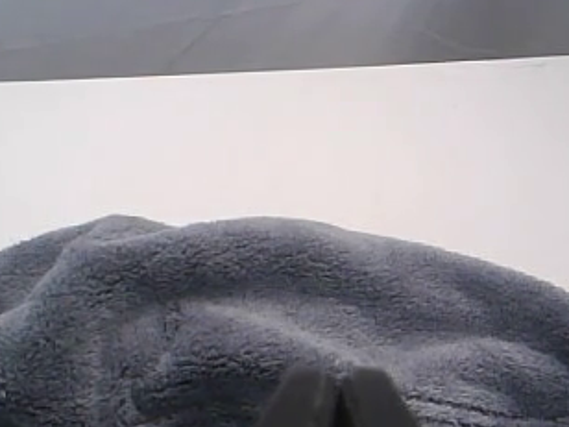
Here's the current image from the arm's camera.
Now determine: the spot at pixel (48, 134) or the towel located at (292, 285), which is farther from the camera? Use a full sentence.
Measured from the camera, the farther of the spot at pixel (48, 134) and the towel located at (292, 285) is the spot at pixel (48, 134).
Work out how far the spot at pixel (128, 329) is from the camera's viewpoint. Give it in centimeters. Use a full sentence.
The distance from the camera to the spot at pixel (128, 329) is 24.7 cm.
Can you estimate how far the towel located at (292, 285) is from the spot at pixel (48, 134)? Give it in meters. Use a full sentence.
Going straight from the spot at pixel (48, 134) to the towel located at (292, 285) covers 0.304 m.
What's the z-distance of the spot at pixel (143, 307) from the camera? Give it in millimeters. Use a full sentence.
The spot at pixel (143, 307) lies at roughly 250 mm from the camera.
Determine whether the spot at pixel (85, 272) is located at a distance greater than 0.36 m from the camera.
nope
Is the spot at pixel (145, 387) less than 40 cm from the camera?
yep
